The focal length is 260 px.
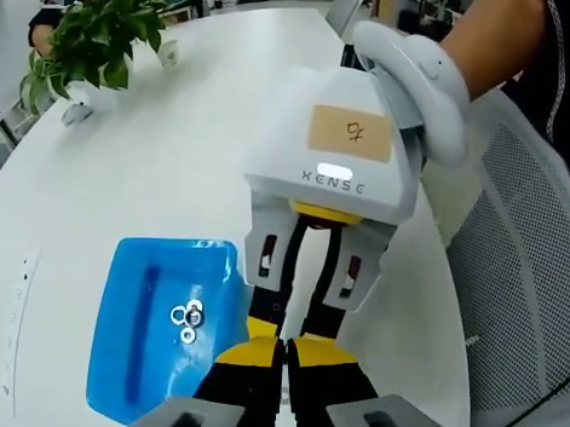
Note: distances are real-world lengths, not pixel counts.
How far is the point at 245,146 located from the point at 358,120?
304 mm

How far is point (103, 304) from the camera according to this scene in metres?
0.172

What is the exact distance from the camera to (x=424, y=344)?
19.1 centimetres

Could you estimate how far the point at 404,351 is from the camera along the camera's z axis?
0.190 meters

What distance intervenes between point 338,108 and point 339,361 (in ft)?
0.282

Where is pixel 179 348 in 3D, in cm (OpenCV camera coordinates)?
(-9.7, 12.4, 19.7)

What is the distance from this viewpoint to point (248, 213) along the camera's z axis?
0.287 m

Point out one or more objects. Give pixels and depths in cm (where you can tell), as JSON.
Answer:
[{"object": "mesh chair", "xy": [545, 294]}, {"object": "container", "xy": [151, 282], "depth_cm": 23.7}]

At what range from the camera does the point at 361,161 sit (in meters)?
0.072

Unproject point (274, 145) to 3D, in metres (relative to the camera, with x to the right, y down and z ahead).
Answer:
(-0.003, -0.021, 0.078)

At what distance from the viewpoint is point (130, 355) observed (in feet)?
0.608

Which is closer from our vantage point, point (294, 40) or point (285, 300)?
point (285, 300)

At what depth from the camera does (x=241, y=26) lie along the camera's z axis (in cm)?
89.8

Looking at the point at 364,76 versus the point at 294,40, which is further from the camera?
the point at 294,40

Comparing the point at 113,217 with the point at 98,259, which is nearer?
the point at 98,259

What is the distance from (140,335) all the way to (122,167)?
0.902 ft

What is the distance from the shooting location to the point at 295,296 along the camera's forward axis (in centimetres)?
22.9

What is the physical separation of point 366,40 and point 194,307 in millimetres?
240
